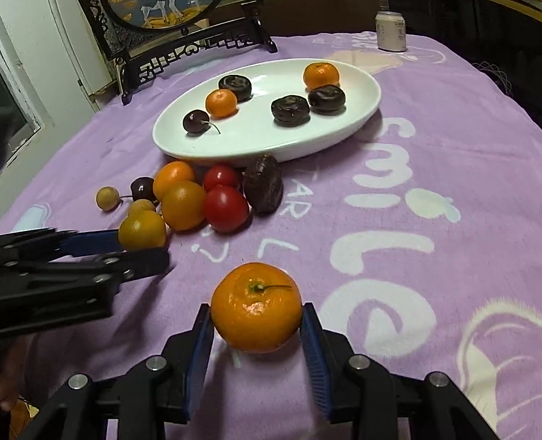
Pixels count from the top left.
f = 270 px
nearest to cam (the point at (151,103)|the point at (432,218)): The point at (432,218)
nearer the camera, the point at (249,314) or the point at (51,154): The point at (249,314)
the point at (275,303)/the point at (365,107) farther from lens: The point at (365,107)
the point at (222,40) camera depth: 57.7 centimeters
the point at (222,40) to the point at (249,314) straight line: 69.8 centimeters
true distance the point at (51,154) to the point at (275,303): 154.7 centimeters
